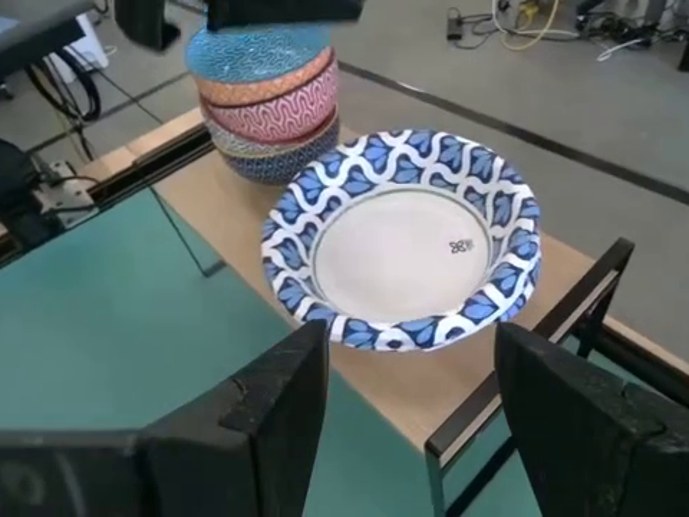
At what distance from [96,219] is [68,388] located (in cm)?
31.2

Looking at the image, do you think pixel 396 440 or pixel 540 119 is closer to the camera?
pixel 396 440

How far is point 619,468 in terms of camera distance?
59 mm

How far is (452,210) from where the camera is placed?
13.72 inches

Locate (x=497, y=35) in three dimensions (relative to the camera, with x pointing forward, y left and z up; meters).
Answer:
(2.308, -0.782, 1.139)

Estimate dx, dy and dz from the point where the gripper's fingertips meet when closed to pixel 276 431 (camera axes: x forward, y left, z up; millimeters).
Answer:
(-43, 26, -5)

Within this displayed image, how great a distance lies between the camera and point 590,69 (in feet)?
6.45

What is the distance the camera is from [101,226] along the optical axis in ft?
2.42

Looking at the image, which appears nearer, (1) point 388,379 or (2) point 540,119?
(1) point 388,379

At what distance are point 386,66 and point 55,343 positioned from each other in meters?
2.08

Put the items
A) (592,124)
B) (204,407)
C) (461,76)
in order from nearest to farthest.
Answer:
1. (204,407)
2. (592,124)
3. (461,76)

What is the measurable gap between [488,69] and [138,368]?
6.790 ft

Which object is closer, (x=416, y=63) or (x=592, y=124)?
(x=592, y=124)

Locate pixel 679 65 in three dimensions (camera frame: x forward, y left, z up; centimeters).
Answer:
(184.6, -140.4, 80.9)

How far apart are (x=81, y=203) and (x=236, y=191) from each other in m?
0.35

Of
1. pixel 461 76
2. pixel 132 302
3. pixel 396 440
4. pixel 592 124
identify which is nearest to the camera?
pixel 396 440

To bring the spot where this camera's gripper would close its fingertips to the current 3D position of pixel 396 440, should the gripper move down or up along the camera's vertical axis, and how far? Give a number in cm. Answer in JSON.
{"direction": "down", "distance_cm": 15.2}

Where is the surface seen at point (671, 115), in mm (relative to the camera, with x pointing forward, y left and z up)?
(1669, -1235, 540)

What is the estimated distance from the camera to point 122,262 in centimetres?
67.2

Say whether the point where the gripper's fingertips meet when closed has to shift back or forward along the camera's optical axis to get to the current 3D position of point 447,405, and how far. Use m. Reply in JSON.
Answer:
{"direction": "forward", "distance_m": 0.174}

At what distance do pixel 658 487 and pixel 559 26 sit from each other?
257.0 cm

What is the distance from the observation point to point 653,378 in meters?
0.42

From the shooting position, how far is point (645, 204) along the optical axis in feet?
4.66

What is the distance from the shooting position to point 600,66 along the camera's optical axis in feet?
6.46

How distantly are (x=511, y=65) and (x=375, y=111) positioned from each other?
2.289 feet

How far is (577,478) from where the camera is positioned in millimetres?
69

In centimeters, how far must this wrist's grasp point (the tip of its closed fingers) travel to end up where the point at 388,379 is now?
20.8
